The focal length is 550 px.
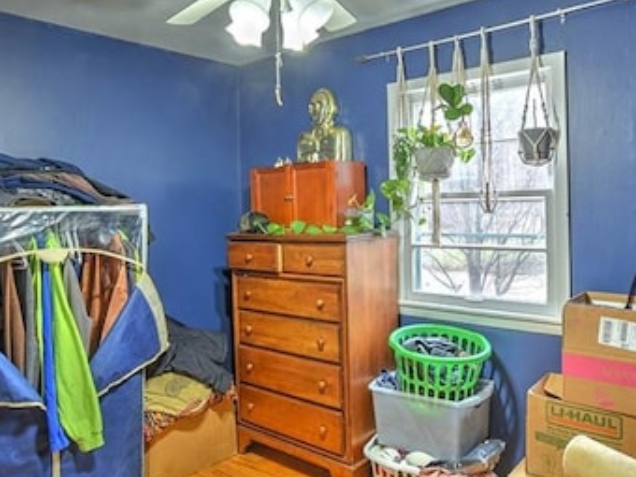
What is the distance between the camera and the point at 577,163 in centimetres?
244

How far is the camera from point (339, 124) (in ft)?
10.4

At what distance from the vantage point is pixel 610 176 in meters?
2.36

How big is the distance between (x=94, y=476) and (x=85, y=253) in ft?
3.17

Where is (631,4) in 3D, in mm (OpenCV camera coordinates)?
(1290, -968, 2252)

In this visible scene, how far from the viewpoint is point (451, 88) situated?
98.5 inches

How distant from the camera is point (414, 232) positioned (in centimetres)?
296

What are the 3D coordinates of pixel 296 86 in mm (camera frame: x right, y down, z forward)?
(-140, -967, 3422)

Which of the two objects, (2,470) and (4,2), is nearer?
(2,470)

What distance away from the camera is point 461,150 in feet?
8.82

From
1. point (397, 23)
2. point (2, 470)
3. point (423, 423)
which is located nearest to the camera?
point (2, 470)

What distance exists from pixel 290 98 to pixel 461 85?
123 cm

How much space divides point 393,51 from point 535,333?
161 cm

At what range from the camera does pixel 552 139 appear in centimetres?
239

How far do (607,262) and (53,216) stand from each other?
236 cm

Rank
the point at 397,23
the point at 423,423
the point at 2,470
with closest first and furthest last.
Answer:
1. the point at 2,470
2. the point at 423,423
3. the point at 397,23

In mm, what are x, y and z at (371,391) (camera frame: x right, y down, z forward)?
(253, 733, 2673)

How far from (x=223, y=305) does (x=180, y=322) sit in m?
0.37

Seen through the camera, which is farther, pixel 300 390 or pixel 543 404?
pixel 300 390

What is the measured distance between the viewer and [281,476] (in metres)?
2.89

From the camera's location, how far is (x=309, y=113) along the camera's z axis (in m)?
3.30

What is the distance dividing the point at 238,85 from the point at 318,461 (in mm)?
2466
